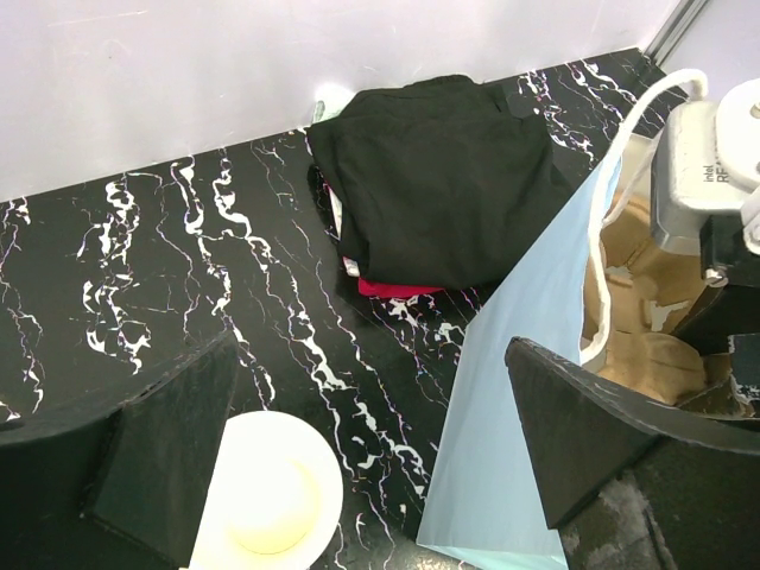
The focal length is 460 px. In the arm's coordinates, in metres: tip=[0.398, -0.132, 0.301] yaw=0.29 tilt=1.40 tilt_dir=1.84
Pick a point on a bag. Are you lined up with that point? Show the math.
Bag: pixel (483, 515)
Spot straight below the gripper: (336, 482)
Error right in the picture ≈ 0.075 m
Error up in the picture ≈ -0.037 m
Picture right, in the arm's axes = (cos(yaw), sin(yaw)) = (cos(0.29), sin(0.29)) = (0.958, 0.286)
Picture up, in the arm's axes = (-sin(yaw), cos(yaw)) = (-0.286, 0.958)
Move = error right · picture right + error up · picture up = 0.075 · (0.958, 0.286) + (-0.037) · (-0.286, 0.958) = (0.082, -0.014) m
Target = tip + move = (0.398, -0.132) + (0.082, -0.014) = (0.480, -0.146) m
Length of the move = √(0.082² + (-0.014)²) = 0.083 m
Lined up (within 0.02 m)? 0.083 ≥ 0.02, so no
